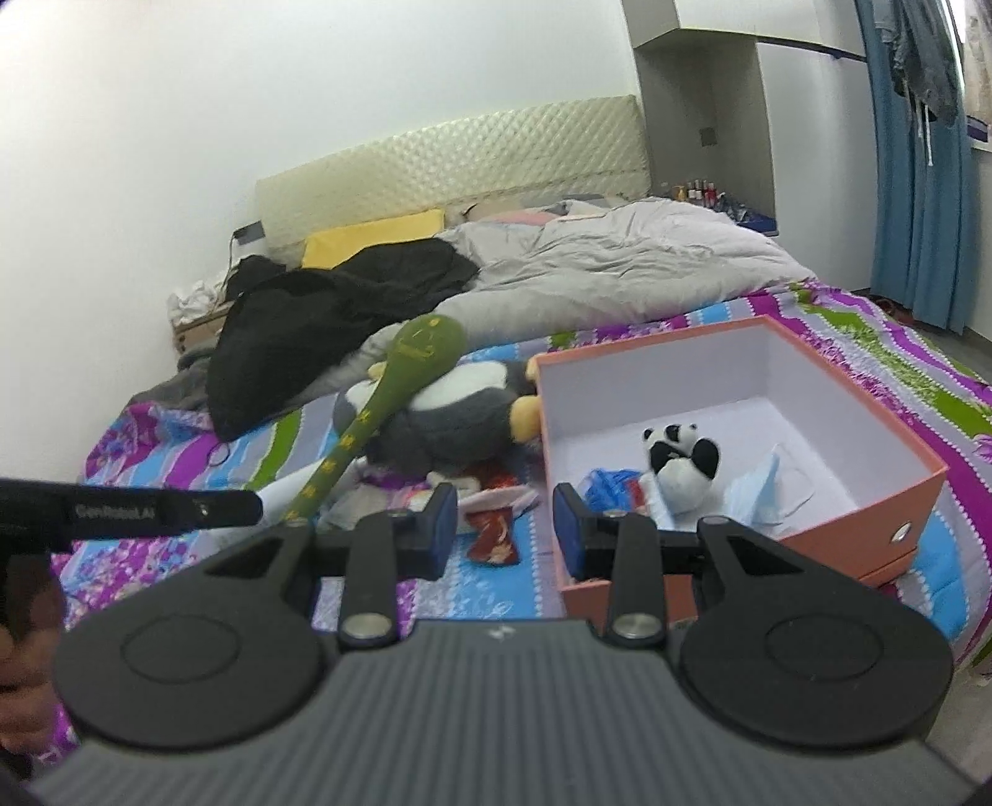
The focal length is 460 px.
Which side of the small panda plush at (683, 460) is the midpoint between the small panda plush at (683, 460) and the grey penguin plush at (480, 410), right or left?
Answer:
left
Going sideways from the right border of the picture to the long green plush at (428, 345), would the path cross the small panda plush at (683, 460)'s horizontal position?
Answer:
yes
